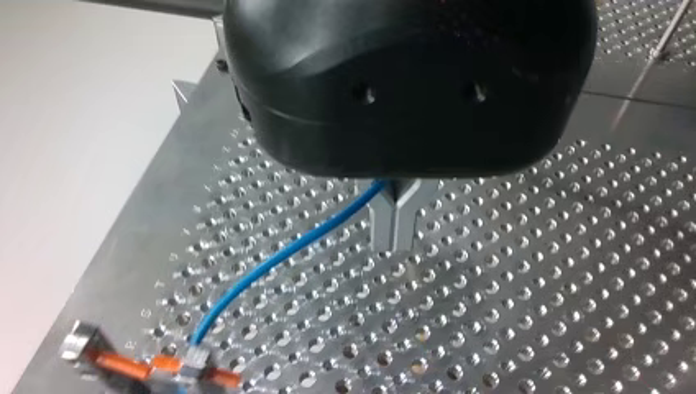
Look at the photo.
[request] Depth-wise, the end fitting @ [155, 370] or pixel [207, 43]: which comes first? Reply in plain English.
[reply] Should be the end fitting @ [155, 370].
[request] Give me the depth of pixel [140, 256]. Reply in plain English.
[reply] Around 324 millimeters.
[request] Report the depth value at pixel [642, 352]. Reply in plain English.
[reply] Roughly 296 millimeters from the viewpoint.
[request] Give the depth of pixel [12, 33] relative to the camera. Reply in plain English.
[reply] Its depth is about 550 millimeters.
